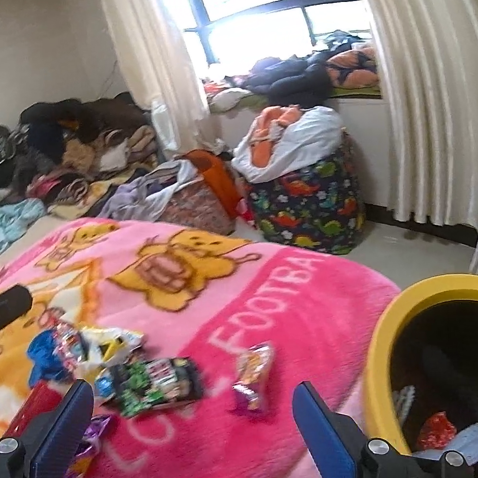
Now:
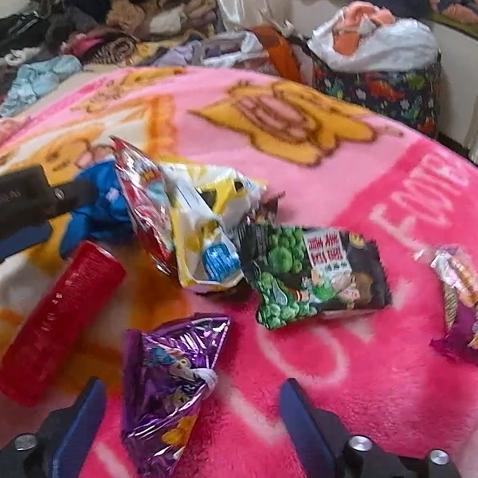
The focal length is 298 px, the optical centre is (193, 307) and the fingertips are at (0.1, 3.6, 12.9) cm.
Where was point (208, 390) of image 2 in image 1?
[94, 447]
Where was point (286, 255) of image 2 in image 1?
[138, 378]
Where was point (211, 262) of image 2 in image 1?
[100, 387]
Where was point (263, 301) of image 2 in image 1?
[124, 405]
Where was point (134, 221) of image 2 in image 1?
[64, 368]
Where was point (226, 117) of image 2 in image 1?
[130, 280]
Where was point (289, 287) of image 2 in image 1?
[140, 395]
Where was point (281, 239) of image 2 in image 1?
[134, 370]
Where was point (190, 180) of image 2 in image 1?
[97, 339]
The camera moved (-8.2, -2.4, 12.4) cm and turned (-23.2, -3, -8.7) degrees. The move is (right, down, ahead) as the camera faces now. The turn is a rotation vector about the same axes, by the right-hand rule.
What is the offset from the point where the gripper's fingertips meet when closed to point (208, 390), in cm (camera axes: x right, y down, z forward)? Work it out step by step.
Match in image 1: (94, 447)
Lens distortion: too large to triangulate
Estimated depth ~ 11.4 cm
Right of the camera = (x - centre x) * depth / focal length = (208 - 193) * 11.4 / 298 = 0.6 cm
Down from the camera = (y - centre y) * depth / focal length = (390 - 307) * 11.4 / 298 = 3.2 cm
Offset = (right, down, depth) - fingertips = (0.6, 3.2, 11.4) - (0.1, 3.6, 12.9) = (0.5, -0.4, -1.5) cm
Between the fingers? yes
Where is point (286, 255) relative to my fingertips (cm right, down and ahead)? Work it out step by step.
Match in image 1: (138, 378)
Lens distortion: small
Corrected for the turn = (138, 378) rotated by (23.2, 3, 8.7) degrees = (154, 248)
Shift in x = 154 - 286 = -132 px
Pixels from centre = 154 - 193 = -39 px
Depth = (focal length * move right - pixels from centre * move ahead) / shift = (298 * (-8.2) - (-39) * 12.4) / (-132) = (-2443.6 - (-483.6)) / (-132) = -1960 / (-132) = 14.8 cm
Right of the camera ~ 4.9 cm
Down from the camera ~ -2.7 cm
Offset = (right, down, depth) - fingertips = (4.9, -2.7, 14.8) - (0.1, 3.6, 12.9) = (4.8, -6.3, 1.9) cm
Between the fingers? no
